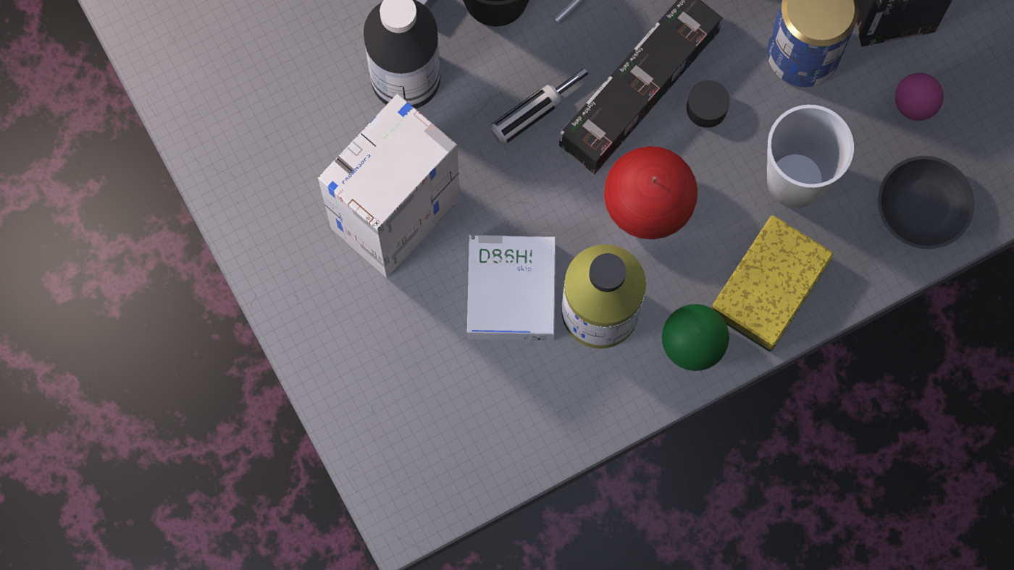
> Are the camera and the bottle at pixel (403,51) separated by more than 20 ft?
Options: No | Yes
No
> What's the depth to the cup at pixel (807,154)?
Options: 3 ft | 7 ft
7 ft
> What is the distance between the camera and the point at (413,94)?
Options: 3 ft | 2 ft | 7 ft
7 ft
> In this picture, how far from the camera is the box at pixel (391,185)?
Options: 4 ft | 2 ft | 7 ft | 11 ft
7 ft
